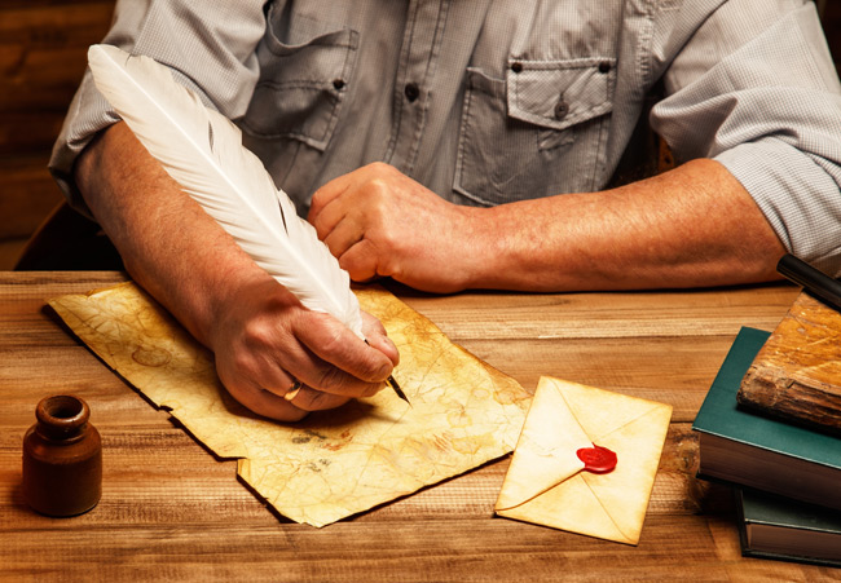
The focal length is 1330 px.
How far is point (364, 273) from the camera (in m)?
1.224
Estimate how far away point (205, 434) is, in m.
1.023
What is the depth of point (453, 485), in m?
1.000
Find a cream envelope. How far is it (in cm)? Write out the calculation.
Position in the image: (564, 473)
Endpoints: (516, 519), (656, 402)
Apparent size = √((656 − 516)² + (519 − 402)²) = 182 px
Real size ≈ 13.9 cm
Depth = focal length × real size ÷ apparent size = 1330 × 13.9 ÷ 182 = 101.6 cm
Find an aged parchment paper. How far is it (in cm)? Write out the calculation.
Position in the image: (321, 441)
Endpoints: (49, 301), (511, 449)
Apparent size = √((511 − 49)² + (449 − 301)²) = 485 px
Real size ≈ 38.4 cm
Depth = focal length × real size ÷ apparent size = 1330 × 38.4 ÷ 485 = 105.3 cm
